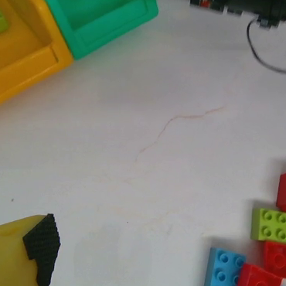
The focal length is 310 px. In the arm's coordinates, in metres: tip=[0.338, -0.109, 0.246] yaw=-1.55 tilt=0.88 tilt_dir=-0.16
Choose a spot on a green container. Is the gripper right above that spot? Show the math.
Green container: at (114, 12)
Spot straight below the gripper: (124, 242)
Offset right in the image ≈ -0.027 m
Offset up in the image ≈ 0.236 m
Image right, in the arm's axes = (cos(yaw), sin(yaw)) = (cos(-1.55), sin(-1.55)) = (0.021, -1.000)
Image up, in the arm's axes = (-sin(yaw), cos(yaw)) = (1.000, 0.021)
Move = offset right × image right + offset up × image up = -0.027 × (0.021, -1.000) + 0.236 × (1.000, 0.021) = (0.235, 0.032) m
Goal = tip + move = (0.338, -0.109) + (0.235, 0.032) = (0.573, -0.077) m
Length of the move = √(0.235² + 0.032²) = 0.237 m
Lined up (within 0.02 m)? 0.237 ≥ 0.02, so no
